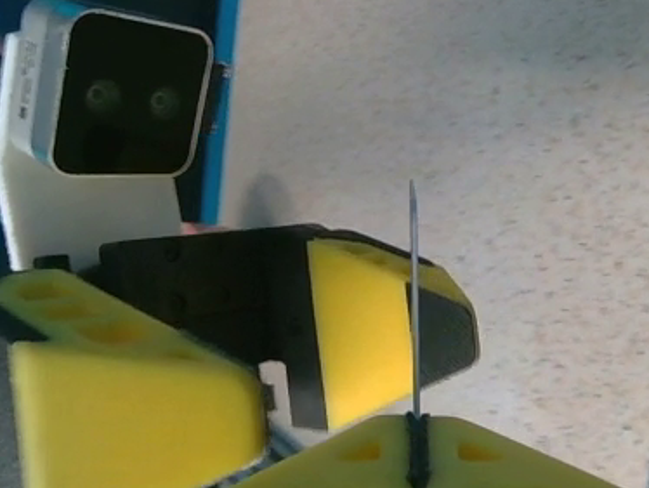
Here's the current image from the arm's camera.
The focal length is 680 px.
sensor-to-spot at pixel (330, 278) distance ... 0.200m
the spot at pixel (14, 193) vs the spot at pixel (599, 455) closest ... the spot at pixel (14, 193)
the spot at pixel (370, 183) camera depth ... 0.503m
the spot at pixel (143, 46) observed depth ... 0.180m
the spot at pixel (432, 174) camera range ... 0.441m
